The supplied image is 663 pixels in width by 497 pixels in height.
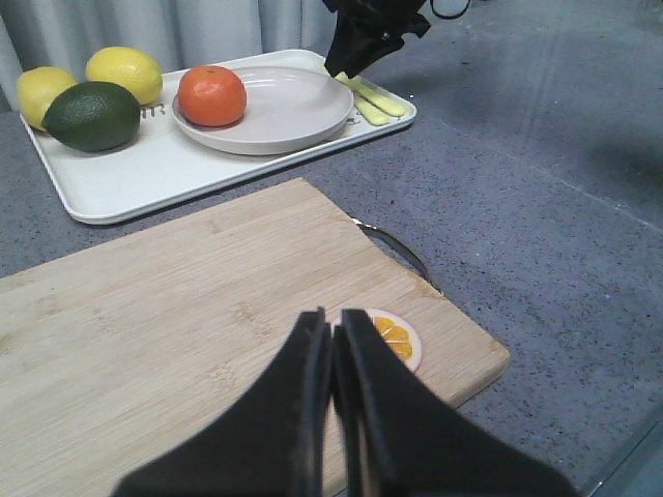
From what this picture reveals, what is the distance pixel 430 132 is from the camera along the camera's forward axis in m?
0.570

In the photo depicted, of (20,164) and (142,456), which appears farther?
(20,164)

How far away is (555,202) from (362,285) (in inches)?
8.70

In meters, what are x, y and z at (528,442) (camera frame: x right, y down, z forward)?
(0.107, 0.118, 0.279)

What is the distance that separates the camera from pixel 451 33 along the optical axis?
33.58 inches

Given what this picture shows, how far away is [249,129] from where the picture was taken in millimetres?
560

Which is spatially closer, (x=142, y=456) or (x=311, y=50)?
(x=142, y=456)

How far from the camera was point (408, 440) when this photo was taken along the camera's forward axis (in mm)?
68

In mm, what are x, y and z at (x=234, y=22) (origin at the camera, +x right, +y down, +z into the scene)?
(-135, -281, 707)

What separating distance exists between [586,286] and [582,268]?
0.065 feet

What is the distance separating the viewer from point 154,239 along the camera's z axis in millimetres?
385

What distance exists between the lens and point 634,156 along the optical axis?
0.529m

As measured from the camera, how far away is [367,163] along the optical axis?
515 millimetres

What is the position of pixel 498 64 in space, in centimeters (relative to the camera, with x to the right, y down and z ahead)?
(24.0, -23.2, 73.7)

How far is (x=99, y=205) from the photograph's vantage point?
0.441 metres

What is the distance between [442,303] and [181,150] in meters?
0.318

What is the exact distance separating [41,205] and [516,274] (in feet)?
1.307

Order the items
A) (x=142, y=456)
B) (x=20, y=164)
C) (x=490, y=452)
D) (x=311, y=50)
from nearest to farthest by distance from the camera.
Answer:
(x=490, y=452) → (x=142, y=456) → (x=20, y=164) → (x=311, y=50)

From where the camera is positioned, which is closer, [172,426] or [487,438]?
[487,438]

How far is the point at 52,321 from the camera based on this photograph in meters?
0.320

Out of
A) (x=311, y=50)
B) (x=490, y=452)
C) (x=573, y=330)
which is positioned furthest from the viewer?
(x=311, y=50)

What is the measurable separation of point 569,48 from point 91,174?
0.712m

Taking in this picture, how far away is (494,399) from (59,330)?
0.872ft
